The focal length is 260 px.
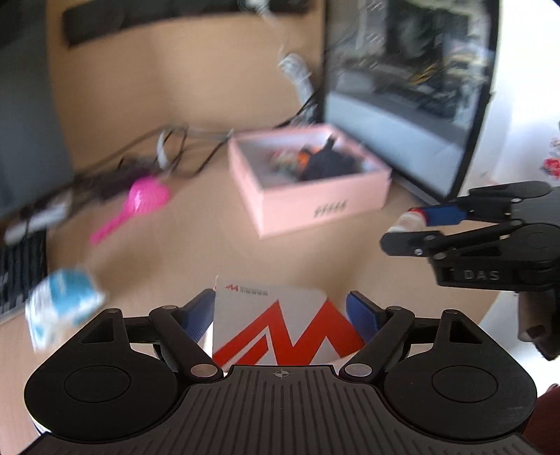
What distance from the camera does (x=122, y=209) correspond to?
0.394 metres

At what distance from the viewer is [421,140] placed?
35.8 centimetres

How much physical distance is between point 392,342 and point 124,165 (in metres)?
0.538

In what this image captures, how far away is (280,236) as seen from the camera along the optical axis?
0.349 meters

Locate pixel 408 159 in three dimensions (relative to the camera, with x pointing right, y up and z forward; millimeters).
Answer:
(216, 123, 396)

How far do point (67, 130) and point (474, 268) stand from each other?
1.979 feet

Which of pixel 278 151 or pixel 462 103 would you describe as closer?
pixel 462 103

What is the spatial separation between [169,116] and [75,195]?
25.7 centimetres

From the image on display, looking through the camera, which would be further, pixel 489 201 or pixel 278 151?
pixel 278 151

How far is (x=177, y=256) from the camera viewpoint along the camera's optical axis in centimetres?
32.0

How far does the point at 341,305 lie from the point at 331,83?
0.442m

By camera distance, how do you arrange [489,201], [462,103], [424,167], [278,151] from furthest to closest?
[278,151], [424,167], [462,103], [489,201]

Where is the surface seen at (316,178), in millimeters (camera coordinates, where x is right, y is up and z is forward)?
(50, 76, 368)

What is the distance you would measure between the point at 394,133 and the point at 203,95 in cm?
37.6

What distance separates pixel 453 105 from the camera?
11.02 inches

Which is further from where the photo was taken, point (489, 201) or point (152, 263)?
point (152, 263)

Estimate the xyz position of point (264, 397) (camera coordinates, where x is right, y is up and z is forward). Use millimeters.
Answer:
(-4, -38, 52)

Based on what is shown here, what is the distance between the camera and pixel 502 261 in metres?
0.101

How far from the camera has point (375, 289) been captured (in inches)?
11.24

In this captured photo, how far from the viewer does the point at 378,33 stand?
1.071 feet

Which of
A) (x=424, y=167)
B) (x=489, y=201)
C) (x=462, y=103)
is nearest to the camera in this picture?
(x=489, y=201)

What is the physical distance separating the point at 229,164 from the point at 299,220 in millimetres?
226

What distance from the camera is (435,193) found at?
0.369m
